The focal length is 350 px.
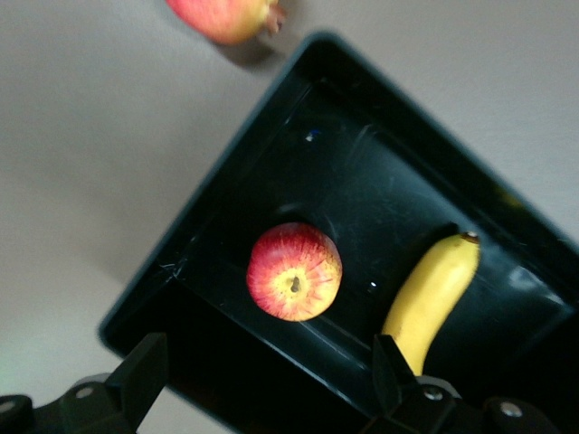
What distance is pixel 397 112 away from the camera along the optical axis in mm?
213

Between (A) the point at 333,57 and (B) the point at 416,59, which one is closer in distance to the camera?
(A) the point at 333,57

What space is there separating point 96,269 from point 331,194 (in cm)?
23.5

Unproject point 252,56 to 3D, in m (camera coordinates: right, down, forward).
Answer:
(-0.031, -0.128, 0.272)

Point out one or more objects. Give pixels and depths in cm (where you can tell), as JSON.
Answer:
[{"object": "apple", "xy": [294, 272], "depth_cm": 24.7}, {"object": "box wall", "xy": [215, 193]}, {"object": "banana", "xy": [433, 291], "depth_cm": 27.4}]

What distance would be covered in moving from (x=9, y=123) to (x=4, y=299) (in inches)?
7.00

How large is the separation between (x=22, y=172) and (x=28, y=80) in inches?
3.16

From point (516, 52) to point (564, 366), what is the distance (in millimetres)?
252

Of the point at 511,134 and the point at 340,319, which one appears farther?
the point at 340,319

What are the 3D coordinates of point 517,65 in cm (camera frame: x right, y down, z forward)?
(16.9, -11.7, 26.2)

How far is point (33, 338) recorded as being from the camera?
0.362 metres

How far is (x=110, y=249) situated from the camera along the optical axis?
1.075 ft

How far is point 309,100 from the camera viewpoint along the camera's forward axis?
0.911ft

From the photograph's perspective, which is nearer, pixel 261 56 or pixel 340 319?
pixel 261 56

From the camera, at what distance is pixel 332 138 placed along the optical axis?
28.5 centimetres

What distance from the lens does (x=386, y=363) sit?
128 millimetres

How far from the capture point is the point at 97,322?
35.2 centimetres

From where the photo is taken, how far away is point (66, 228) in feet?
1.063
